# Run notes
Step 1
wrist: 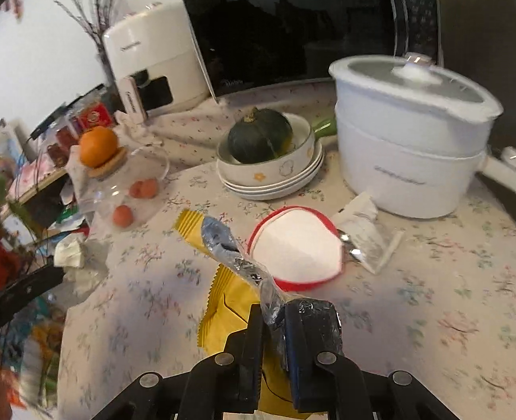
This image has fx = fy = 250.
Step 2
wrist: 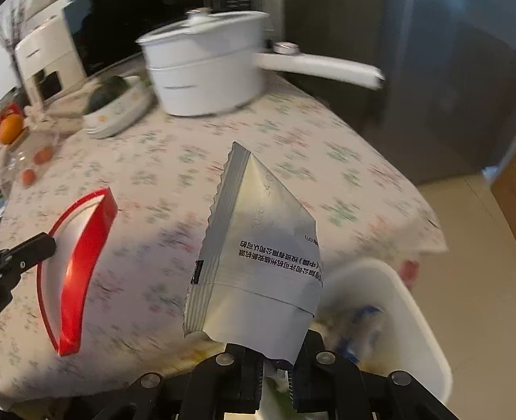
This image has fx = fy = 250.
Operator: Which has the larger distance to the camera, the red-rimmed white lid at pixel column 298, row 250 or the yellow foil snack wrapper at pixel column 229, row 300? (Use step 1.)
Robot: Probably the red-rimmed white lid.
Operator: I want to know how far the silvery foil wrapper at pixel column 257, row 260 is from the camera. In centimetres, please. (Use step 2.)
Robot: It's roughly 8.3 centimetres from the lens.
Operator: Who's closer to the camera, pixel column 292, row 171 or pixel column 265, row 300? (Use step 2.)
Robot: That would be pixel column 265, row 300.
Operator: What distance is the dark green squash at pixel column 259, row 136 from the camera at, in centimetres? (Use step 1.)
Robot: It's roughly 32.9 centimetres from the lens.
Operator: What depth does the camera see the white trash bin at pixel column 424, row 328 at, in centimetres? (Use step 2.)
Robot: Roughly 21.5 centimetres.
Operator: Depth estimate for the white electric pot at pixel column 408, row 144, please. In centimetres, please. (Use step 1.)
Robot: Roughly 21.6 centimetres.
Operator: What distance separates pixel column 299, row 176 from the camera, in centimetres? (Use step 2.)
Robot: Its depth is about 30.6 centimetres.
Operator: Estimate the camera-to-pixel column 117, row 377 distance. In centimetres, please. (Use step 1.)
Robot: Pixel column 117, row 377 sits about 21.9 centimetres away.
